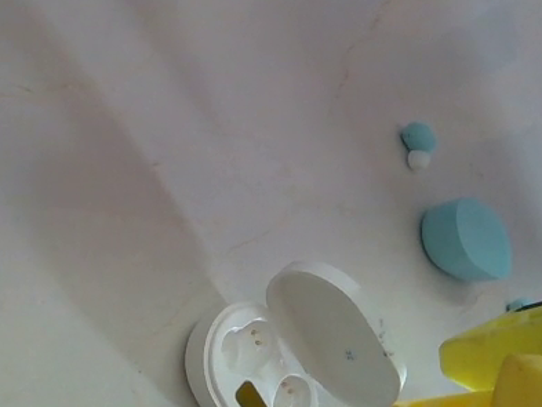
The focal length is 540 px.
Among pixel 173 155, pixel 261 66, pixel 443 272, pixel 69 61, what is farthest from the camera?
pixel 443 272

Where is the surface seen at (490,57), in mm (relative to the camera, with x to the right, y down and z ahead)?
(177, -119, 454)

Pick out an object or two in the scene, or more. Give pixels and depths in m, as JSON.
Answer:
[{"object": "shut blue case", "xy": [464, 240], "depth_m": 0.296}, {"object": "blue bud", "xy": [418, 138], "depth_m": 0.319}]

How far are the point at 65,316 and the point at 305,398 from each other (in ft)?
0.30

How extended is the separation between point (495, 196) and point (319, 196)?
0.621 feet

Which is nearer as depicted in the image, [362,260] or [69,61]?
[69,61]

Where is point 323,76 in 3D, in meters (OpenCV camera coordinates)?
(0.027, -0.066, 0.286)

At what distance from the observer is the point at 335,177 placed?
27.2cm

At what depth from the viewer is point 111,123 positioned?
18.9 centimetres

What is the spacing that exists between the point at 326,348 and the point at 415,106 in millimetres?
205

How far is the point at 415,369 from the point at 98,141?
0.636ft

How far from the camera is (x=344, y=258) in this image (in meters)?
0.26

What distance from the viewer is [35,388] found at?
0.15 m

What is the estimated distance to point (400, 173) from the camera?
31.5 centimetres

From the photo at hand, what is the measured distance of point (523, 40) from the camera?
0.52 m

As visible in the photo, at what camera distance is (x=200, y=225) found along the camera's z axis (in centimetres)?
20.7

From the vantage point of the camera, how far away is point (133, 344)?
0.17 m

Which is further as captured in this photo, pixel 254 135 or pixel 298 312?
pixel 254 135
